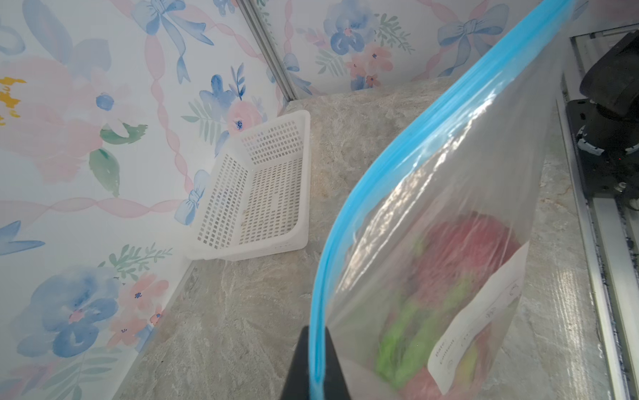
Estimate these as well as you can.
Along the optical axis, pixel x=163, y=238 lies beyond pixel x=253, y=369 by 15.5cm.
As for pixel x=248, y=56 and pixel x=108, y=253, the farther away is pixel x=248, y=56.
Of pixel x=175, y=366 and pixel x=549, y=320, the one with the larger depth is pixel x=175, y=366.
